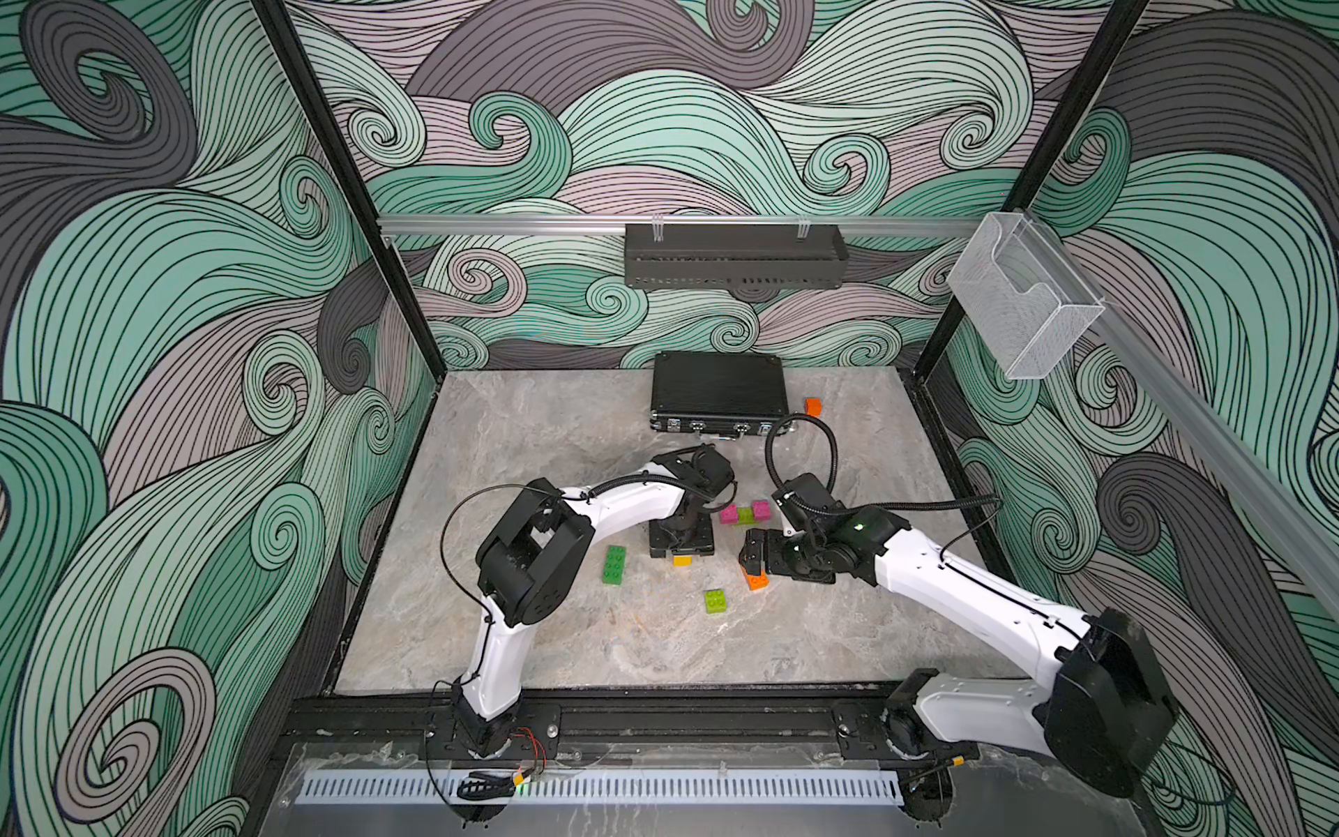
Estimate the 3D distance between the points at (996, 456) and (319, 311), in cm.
128.3
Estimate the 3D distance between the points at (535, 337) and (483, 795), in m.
0.895
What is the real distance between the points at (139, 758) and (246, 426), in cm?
38.5
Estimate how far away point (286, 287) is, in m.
0.774
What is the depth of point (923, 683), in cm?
65.5
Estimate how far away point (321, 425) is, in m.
0.852
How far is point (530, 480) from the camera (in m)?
1.049
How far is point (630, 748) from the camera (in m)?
0.736
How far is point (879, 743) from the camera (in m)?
0.736
